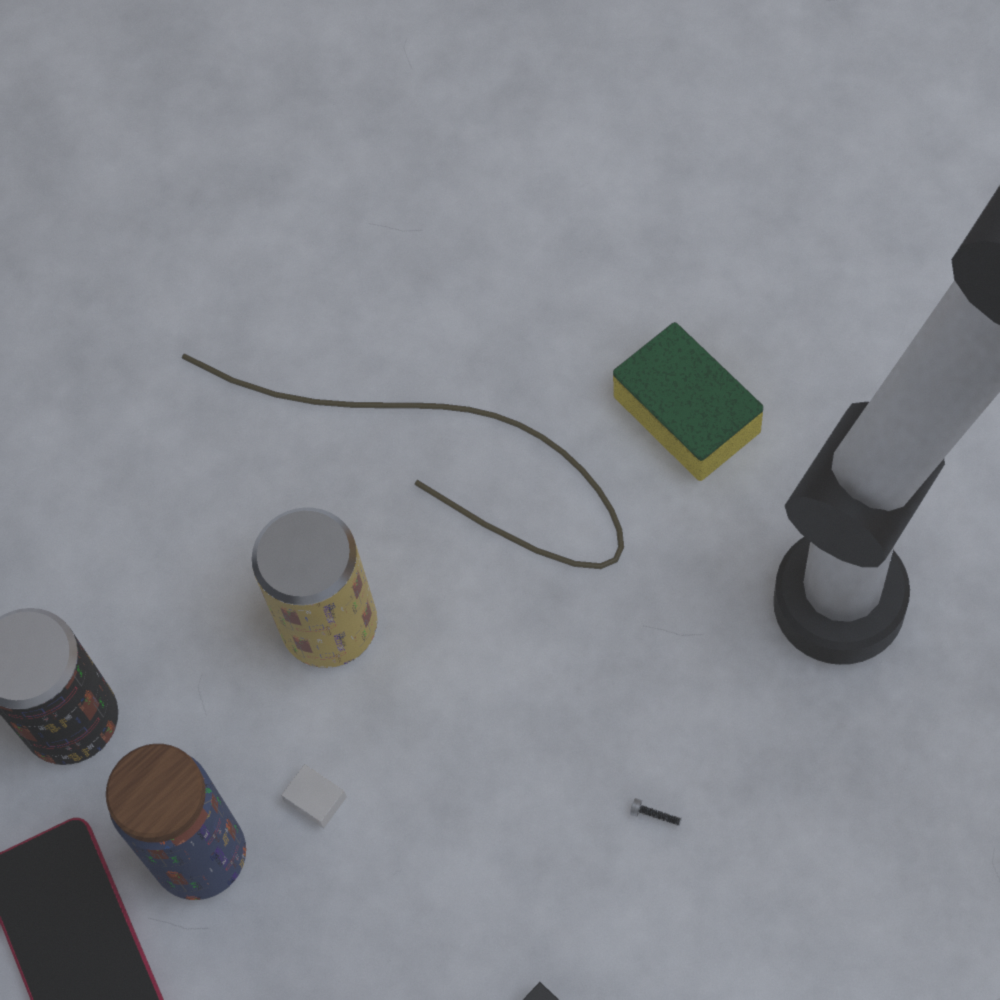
**depth of the sponge at (x=687, y=401)
A) 4.8 ft B) 8.0 ft**
A

**Depth to the can at (x=315, y=587), please.
A) 2.1 ft B) 4.4 ft C) 1.0 ft**
B

**At what distance from the camera does the spot at pixel (x=765, y=628) appear?
A) 4.7 ft B) 3.2 ft C) 2.1 ft**
A

**i need the depth for the spot at pixel (x=264, y=687)
A) 4.7 ft B) 1.6 ft C) 2.8 ft**
A

**Could you figure out which of the spot at pixel (x=815, y=573) and the spot at pixel (x=677, y=131) is farther away?
A) the spot at pixel (x=677, y=131) B) the spot at pixel (x=815, y=573)**
A

**Estimate how far the can at (x=315, y=587) lies from the sponge at (x=687, y=401) in the physical scene.
A) 0.4 ft B) 1.0 ft C) 2.1 ft D) 4.7 ft**
B

